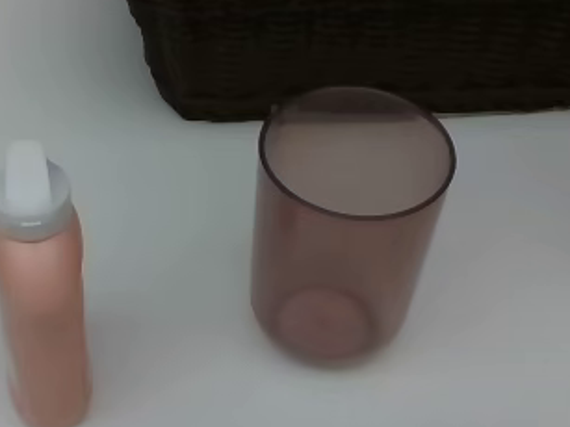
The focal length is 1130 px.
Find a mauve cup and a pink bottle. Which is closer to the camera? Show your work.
Mauve cup: pixel (357, 164), depth ≈ 43.9 cm
Pink bottle: pixel (34, 231), depth ≈ 37.1 cm
Comparison: 37.1 < 43.9
Closer to the camera: pink bottle
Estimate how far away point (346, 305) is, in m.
0.422
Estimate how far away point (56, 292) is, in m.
0.383
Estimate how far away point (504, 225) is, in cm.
51.1
